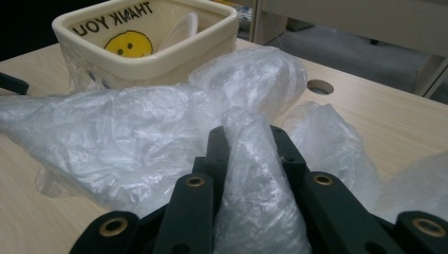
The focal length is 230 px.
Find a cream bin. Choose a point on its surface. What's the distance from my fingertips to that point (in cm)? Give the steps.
Where the fingertips would meet: at (241, 144), depth ≈ 11.2 cm
Cream bin: at (154, 43), depth ≈ 35.7 cm
Ahead = object depth - fingertip depth = 35.7 - 11.2 = 24.5 cm
Right of the fingertips ≈ -11.8 cm
Down from the fingertips ≈ -14.0 cm
Total distance = sqrt(ahead^2 + right^2 + down^2) = sqrt(24.5^2 + (-11.8)^2 + (-14.0)^2) = 30.6 cm
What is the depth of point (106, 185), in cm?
11.0
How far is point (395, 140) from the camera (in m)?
0.332
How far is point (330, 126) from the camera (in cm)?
17.5
